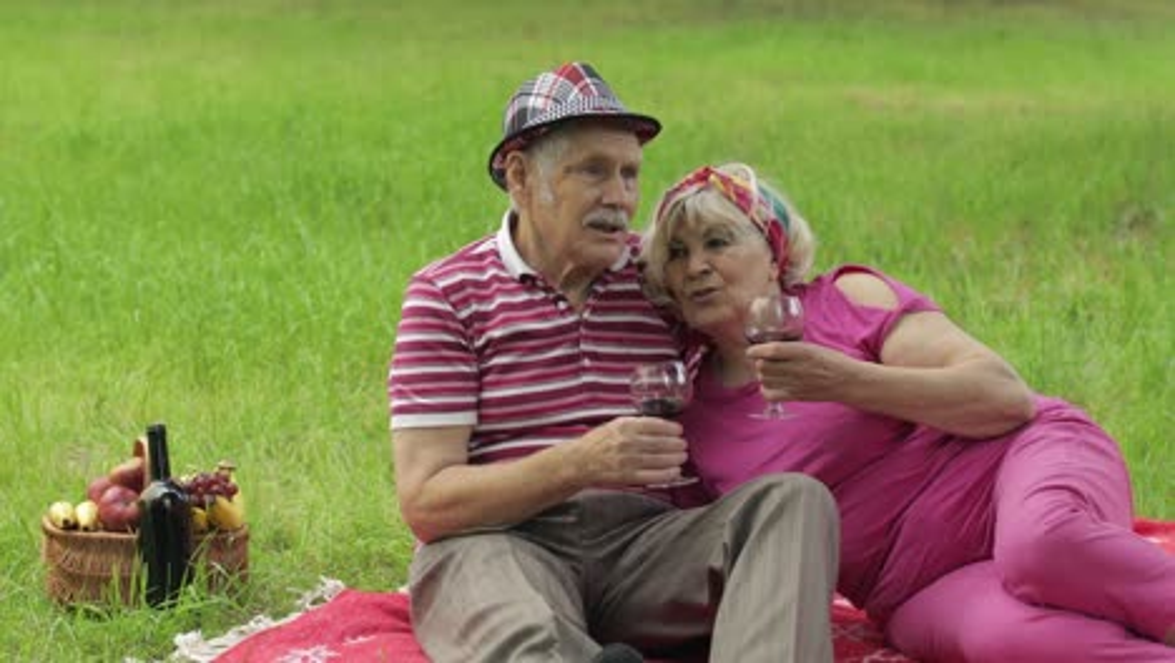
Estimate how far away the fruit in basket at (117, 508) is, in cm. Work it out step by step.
Edges: (117, 484), (117, 531)
Physical size ≈ 12.7 cm
Size in the image = 531 − 484 = 47 px
Focal length ≈ 2170 px
Depth = focal length × physical size ÷ size in the image = 2170 × 12.7 ÷ 47 = 586.4 cm
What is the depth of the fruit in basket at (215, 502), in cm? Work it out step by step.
Edges: (205, 471), (225, 531)
Physical size ≈ 17.4 cm
Size in the image = √((225 − 205)² + (531 − 471)²) = 63 px
Depth = focal length × physical size ÷ size in the image = 2170 × 17.4 ÷ 63 = 599.3 cm
